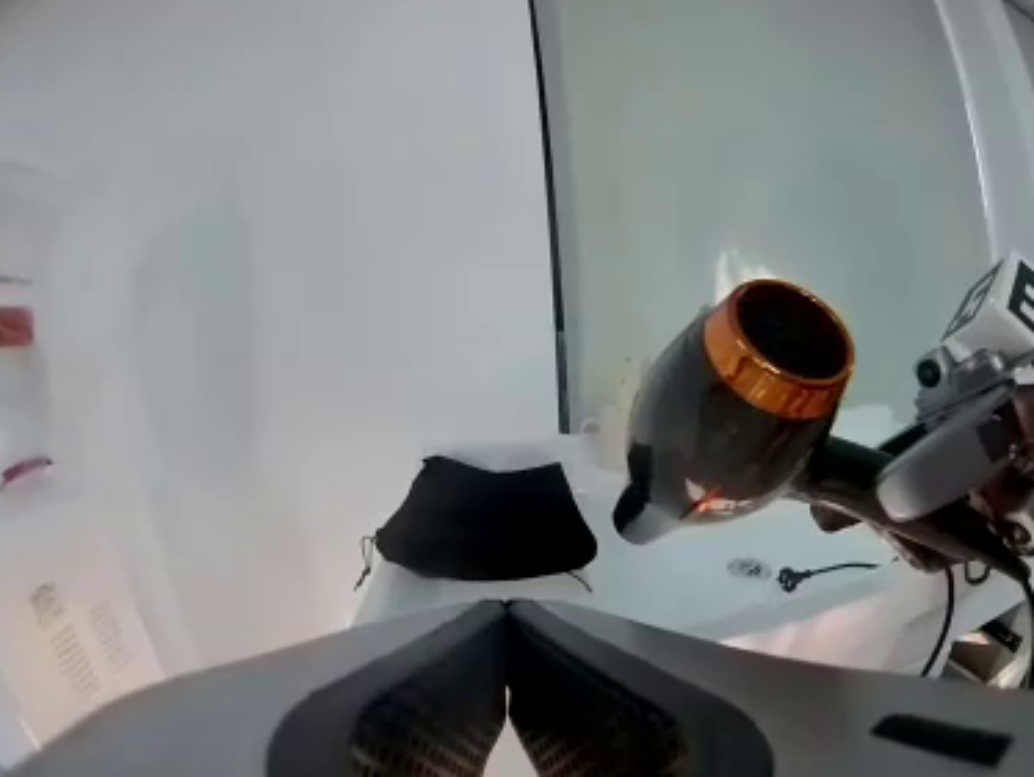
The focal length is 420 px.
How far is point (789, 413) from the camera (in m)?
0.137
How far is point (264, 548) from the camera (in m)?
0.758
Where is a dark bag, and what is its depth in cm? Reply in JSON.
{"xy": [479, 526], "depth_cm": 49.3}
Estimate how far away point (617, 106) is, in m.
0.813
